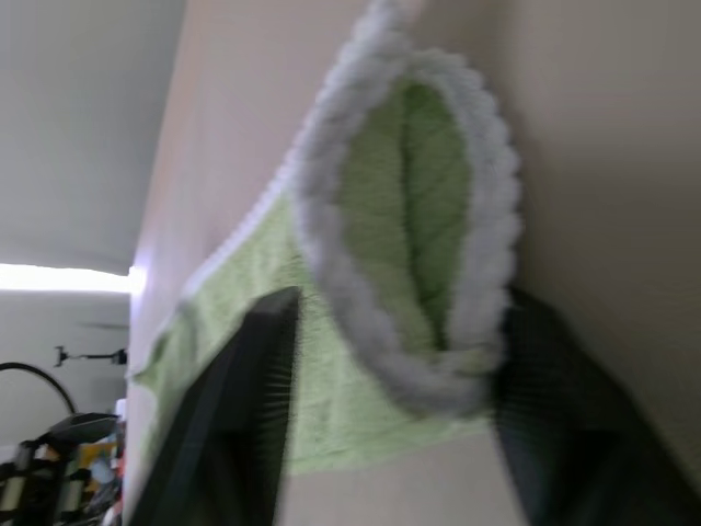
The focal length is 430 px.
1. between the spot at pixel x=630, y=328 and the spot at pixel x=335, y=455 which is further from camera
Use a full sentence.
Of the spot at pixel x=630, y=328 and the spot at pixel x=335, y=455, the more distant from the viewpoint is the spot at pixel x=335, y=455.
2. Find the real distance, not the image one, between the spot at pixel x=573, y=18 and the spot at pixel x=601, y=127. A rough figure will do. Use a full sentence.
The real-world distance between the spot at pixel x=573, y=18 and the spot at pixel x=601, y=127 is approximately 0.02 m.
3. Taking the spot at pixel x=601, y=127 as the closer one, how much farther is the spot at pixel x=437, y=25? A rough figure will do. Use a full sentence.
The depth of the spot at pixel x=437, y=25 minus the depth of the spot at pixel x=601, y=127 comes out to 0.03 m.
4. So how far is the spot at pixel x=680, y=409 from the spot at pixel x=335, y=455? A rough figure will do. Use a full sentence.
From the spot at pixel x=680, y=409 to the spot at pixel x=335, y=455 it is 0.09 m.
